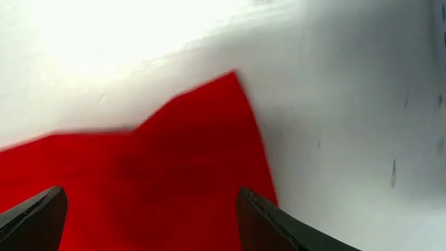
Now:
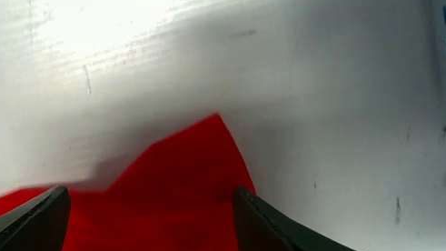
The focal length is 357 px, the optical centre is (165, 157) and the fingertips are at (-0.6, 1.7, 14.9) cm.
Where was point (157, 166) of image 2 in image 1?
[177, 117]
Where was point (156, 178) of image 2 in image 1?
[176, 128]
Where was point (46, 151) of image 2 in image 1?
[81, 99]
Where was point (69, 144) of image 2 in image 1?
[101, 93]
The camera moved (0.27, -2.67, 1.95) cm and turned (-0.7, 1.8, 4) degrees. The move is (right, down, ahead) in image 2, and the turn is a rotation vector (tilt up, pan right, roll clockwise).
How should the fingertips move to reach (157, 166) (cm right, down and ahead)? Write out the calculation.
In image 1: (177, 117)
Lens distortion: small
Corrected for the turn = (177, 117) rotated by (0.7, -1.8, -4) degrees = (163, 112)
Disparity in y = 112 − 166 = -54 px
Pixels from centre = 112 − 157 = -45 px
Depth = (focal length × move down − pixels from centre × move ahead) ÷ disparity = (357 × (-2.67) − (-45) × 1.95) ÷ (-54) = (-953.19 − (-87.75)) ÷ (-54) = -865.44 ÷ (-54) = 16.0 cm
Right of the camera = (x − centre x) × depth ÷ focal length = (157 − 165) × 16.0 ÷ 357 = -0.4 cm
Down from the camera = (y − centre y) × depth ÷ focal length = (166 − 157) × 16.0 ÷ 357 = 0.4 cm
Offset = (right, down, depth) − fingertips = (-0.4, 0.4, 16.0) − (-0.6, 1.7, 14.9) = (0.2, -1.3, 1.1) cm
Would closing now pinch that exact spot? no
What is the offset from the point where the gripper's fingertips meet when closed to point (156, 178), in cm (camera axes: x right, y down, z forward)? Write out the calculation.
In image 1: (176, 128)
Lens distortion: small
Corrected for the turn = (176, 128) rotated by (0.7, -1.8, -4) degrees = (163, 123)
Disparity in y = 123 − 178 = -55 px
Pixels from centre = 123 − 157 = -34 px
Depth = (focal length × move down − pixels from centre × move ahead) ÷ disparity = (357 × (-2.67) − (-34) × 1.95) ÷ (-55) = (-953.19 − (-66.3)) ÷ (-55) = -886.89 ÷ (-55) = 16.1 cm
Right of the camera = (x − centre x) × depth ÷ focal length = (156 − 165) × 16.1 ÷ 357 = -0.4 cm
Down from the camera = (y − centre y) × depth ÷ focal length = (178 − 157) × 16.1 ÷ 357 = 0.9 cm
Offset = (right, down, depth) − fingertips = (-0.4, 0.9, 16.1) − (-0.6, 1.7, 14.9) = (0.2, -0.8, 1.2) cm
Would closing now pinch that exact spot? maybe
